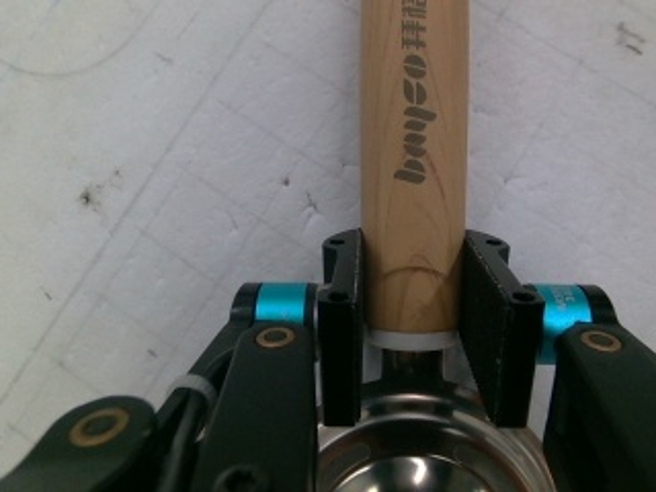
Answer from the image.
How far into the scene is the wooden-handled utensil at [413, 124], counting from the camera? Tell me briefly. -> Depth: 81 millimeters.
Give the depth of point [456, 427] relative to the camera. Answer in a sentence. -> Its depth is about 83 millimeters.
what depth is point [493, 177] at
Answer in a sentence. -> I'd estimate 111 millimeters.
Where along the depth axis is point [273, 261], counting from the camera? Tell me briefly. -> About 117 millimeters from the camera.
